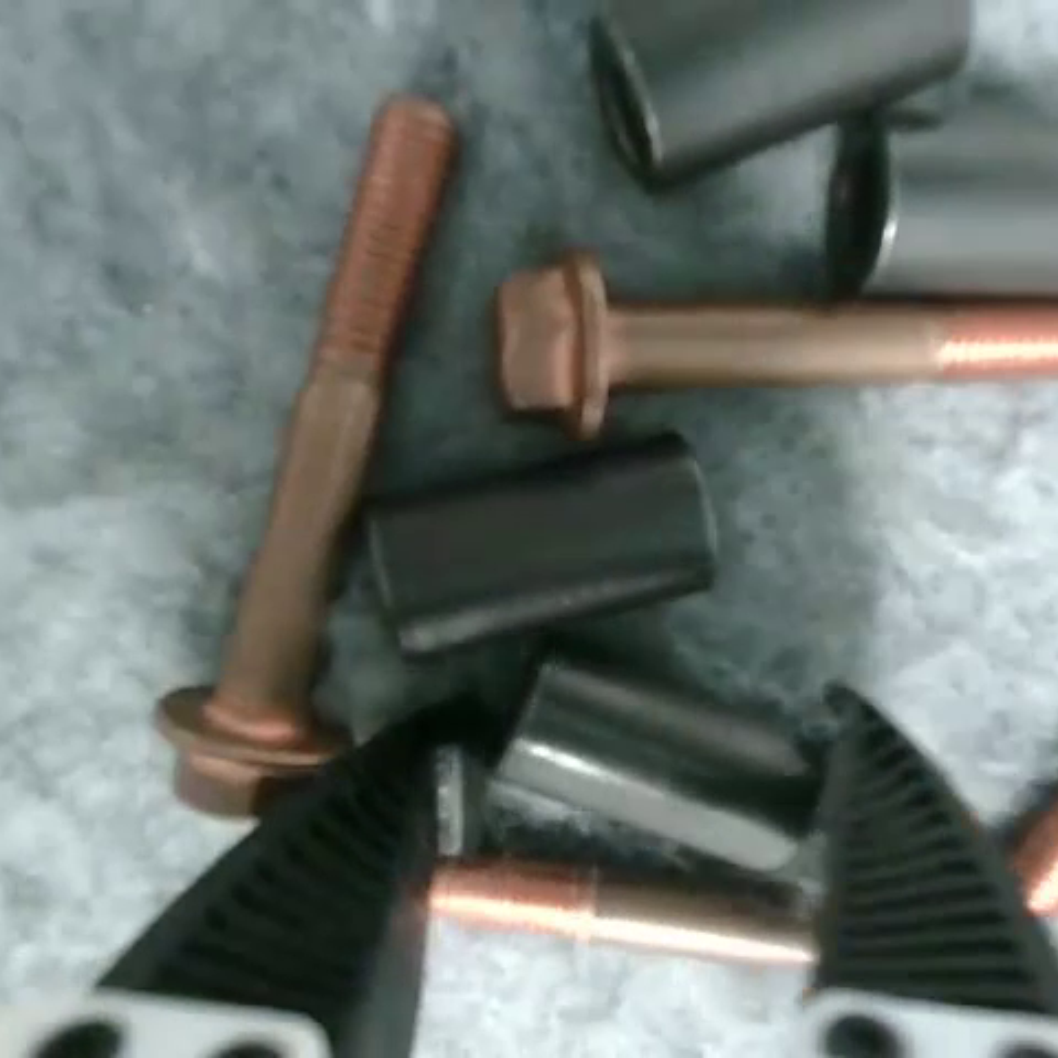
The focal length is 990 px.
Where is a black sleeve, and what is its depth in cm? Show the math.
Position in the image: (545, 541)
Opposite edges: (378, 588), (707, 504)
Size in pixels = √((707 - 378)² + (588 - 504)²) = 340 px
Actual size ≈ 3.3 cm
Depth = focal length · actual size / size in pixels = 990 · 3.3 / 340 = 9.6 cm
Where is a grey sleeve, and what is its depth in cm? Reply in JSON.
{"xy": [653, 765], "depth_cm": 10.5}
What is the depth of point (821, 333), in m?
0.098
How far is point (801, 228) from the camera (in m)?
0.102
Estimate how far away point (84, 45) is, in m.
0.092
